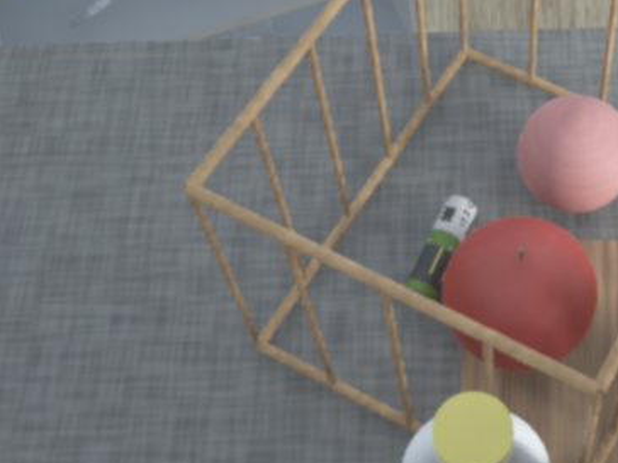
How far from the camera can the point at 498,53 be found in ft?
2.346

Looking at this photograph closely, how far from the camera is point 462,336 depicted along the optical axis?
575 mm

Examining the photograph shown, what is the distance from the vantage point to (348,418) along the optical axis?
608 millimetres

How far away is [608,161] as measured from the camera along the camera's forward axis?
59.9cm

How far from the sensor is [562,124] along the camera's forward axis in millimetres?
603

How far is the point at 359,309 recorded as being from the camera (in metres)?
0.639
